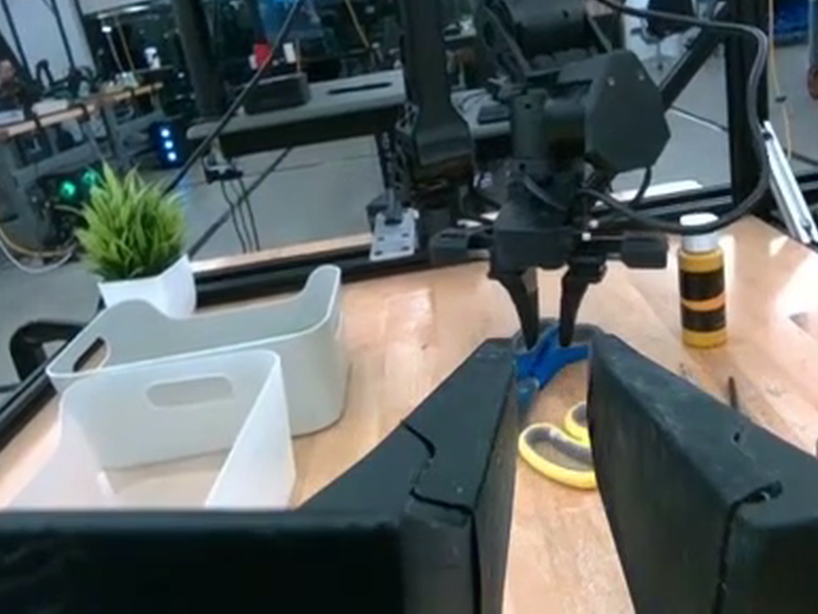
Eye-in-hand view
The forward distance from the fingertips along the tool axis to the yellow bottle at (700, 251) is 38 centimeters.
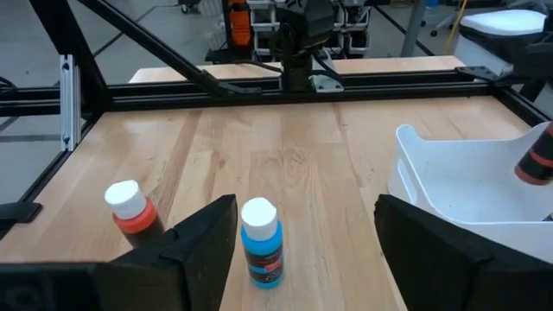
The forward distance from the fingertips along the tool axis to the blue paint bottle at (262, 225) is 8 centimeters.
